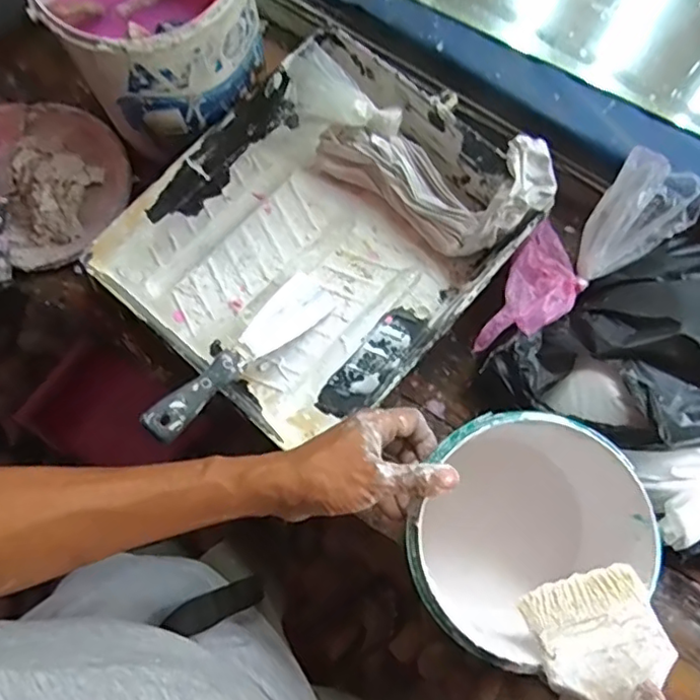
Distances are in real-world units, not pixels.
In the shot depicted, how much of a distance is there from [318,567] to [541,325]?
87.5 centimetres

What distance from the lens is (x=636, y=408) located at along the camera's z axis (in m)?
0.492

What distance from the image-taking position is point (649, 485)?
0.514m

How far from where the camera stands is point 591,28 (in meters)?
1.099

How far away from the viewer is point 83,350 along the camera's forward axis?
1.271 metres

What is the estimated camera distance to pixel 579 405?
52.5 cm

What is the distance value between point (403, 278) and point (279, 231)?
0.133 meters

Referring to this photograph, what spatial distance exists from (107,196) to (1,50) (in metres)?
0.201

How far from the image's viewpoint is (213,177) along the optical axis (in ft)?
2.019

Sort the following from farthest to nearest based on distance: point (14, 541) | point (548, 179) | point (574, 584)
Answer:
1. point (548, 179)
2. point (574, 584)
3. point (14, 541)

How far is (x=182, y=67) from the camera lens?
50.9 cm

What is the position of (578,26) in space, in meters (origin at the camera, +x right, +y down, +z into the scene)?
(0.418, -0.590, 1.106)

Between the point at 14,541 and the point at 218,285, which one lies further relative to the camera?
the point at 218,285

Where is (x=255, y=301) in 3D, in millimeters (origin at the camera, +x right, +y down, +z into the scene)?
(-91, -46, 582)

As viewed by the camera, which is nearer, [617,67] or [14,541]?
[14,541]

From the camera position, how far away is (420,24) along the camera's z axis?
2.068ft

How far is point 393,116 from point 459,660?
3.535 ft

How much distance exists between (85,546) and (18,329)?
4.050ft

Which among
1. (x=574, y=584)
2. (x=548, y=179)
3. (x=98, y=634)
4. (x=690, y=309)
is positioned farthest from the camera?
(x=548, y=179)

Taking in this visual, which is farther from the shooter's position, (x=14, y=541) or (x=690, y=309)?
(x=690, y=309)

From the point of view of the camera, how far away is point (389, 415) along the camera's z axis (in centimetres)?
43.1

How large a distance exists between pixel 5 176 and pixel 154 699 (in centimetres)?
56.8

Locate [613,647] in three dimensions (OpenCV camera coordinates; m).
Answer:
(0.162, 0.183, 0.372)
